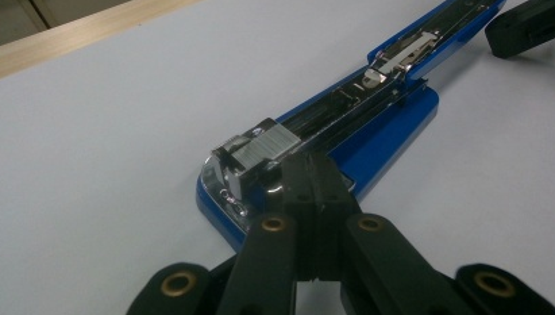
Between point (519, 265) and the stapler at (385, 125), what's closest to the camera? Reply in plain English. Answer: Weighing point (519, 265) against the stapler at (385, 125) for camera distance, the nearer is point (519, 265).
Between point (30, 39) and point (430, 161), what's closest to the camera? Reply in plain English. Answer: Weighing point (30, 39) against point (430, 161) for camera distance, the nearer is point (430, 161).
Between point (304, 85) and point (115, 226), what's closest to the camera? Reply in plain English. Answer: Weighing point (304, 85) against point (115, 226) for camera distance, the nearer is point (115, 226).
